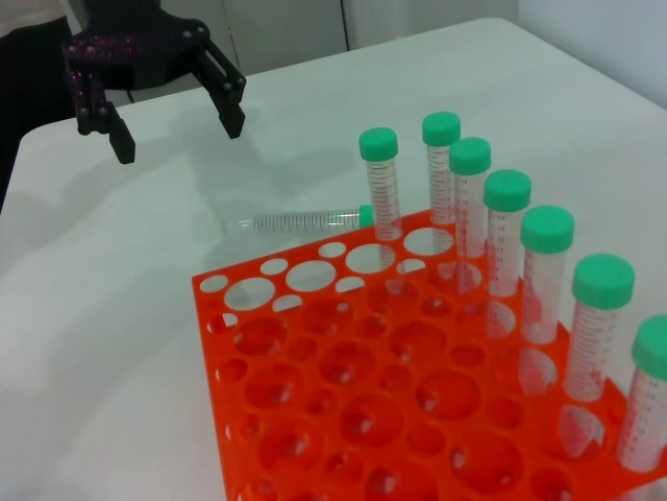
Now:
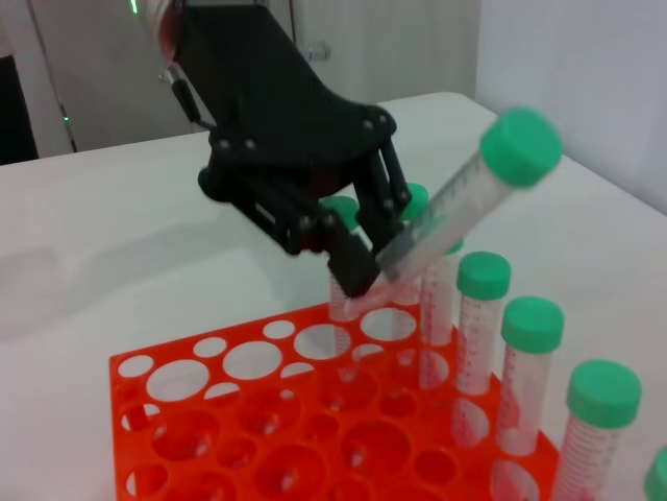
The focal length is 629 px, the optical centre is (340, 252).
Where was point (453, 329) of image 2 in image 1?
[485, 242]
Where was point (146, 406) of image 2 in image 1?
[225, 315]
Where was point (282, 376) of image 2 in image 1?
[337, 288]
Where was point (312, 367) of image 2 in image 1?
[362, 280]
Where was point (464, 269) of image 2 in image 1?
[488, 186]
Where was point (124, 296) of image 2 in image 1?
[194, 230]
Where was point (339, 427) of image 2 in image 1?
[386, 327]
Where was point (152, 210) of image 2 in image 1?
[212, 152]
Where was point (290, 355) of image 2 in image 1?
[343, 270]
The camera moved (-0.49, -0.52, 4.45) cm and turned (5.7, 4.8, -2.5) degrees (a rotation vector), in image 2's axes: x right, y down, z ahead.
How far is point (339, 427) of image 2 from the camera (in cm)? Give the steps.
Match in image 1: (386, 327)
Lens distortion: small
With the camera's turn undone = (386, 327) rotated by (-5.7, -4.8, 2.5) degrees = (329, 392)
Disparity in y = 392 - 427 = -35 px
Pixels from centre = 392 - 252 = 140 px
Depth = (focal length × move down - pixels from centre × move ahead) / disparity = (629 × (-0.52) - 140 × 4.45) / (-35) = (-327.08 - 623) / (-35) = -950.08 / (-35) = 27.1 cm
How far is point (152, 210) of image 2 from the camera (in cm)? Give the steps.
Match in image 1: (212, 152)
Lens distortion: small
With the camera's turn undone = (212, 152) rotated by (-5.7, -4.8, 2.5) degrees = (161, 207)
Disparity in x = 161 - 152 = 9 px, too small to triangulate
Depth ≈ 58.4 cm
